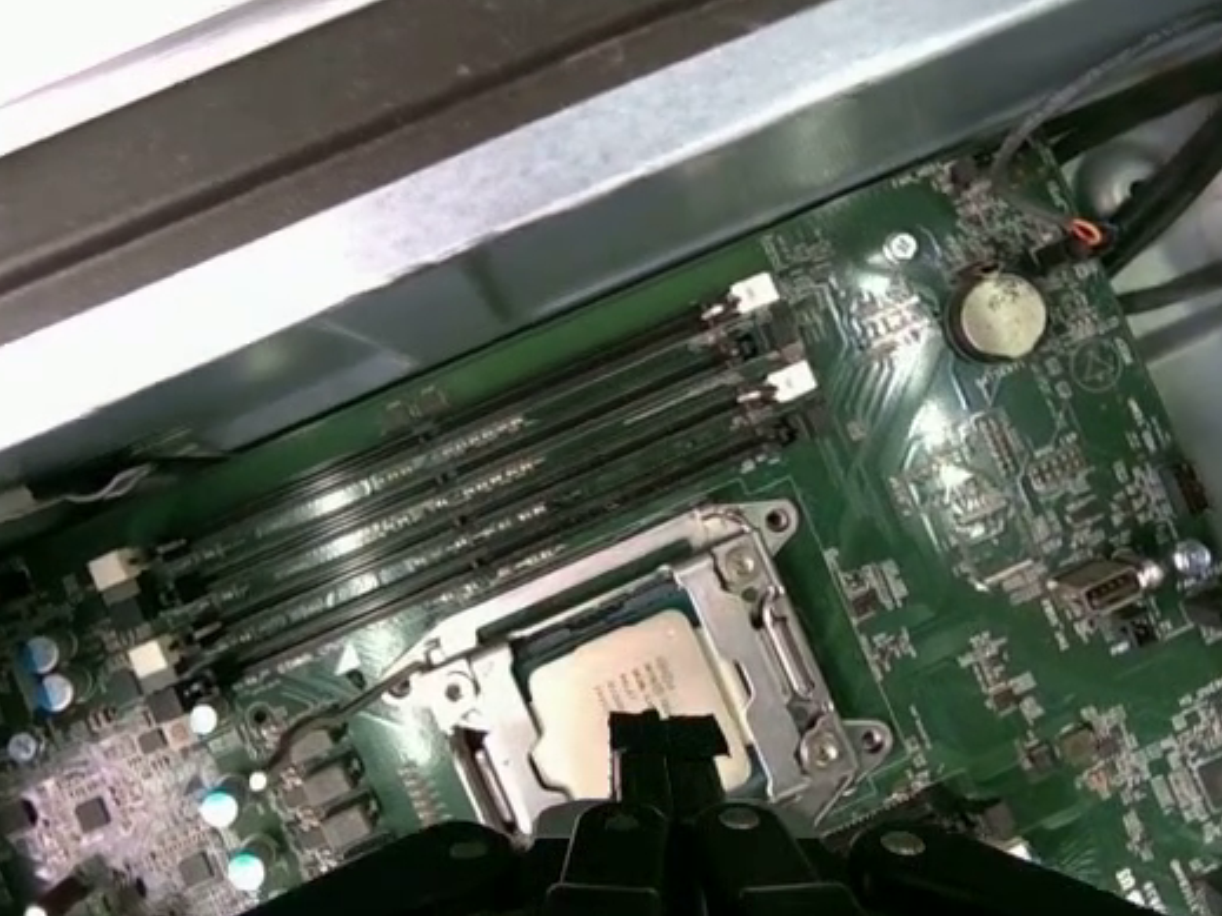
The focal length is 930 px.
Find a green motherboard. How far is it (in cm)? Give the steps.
Pixel: (877, 394)
Edges: (19, 555), (1215, 553)
Span in pixels = √((1215 − 19)² + (555 − 553)²) = 1196 px
Actual span ≈ 27.7 cm
Depth = focal length × actual span / span in pixels = 930 × 27.7 / 1196 = 21.5 cm
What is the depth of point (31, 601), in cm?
20.9
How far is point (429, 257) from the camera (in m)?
0.066
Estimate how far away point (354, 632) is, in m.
0.211
